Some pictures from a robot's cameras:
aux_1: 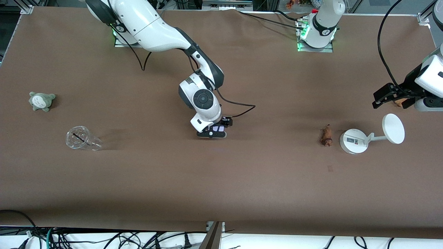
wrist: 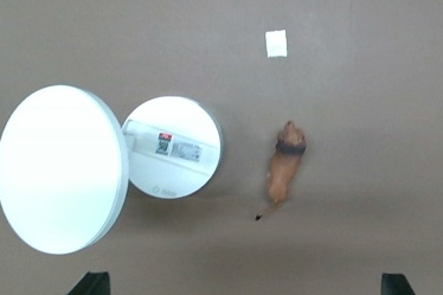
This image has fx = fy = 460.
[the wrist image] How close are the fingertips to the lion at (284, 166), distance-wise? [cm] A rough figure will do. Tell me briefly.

I'd put it at 35 cm.

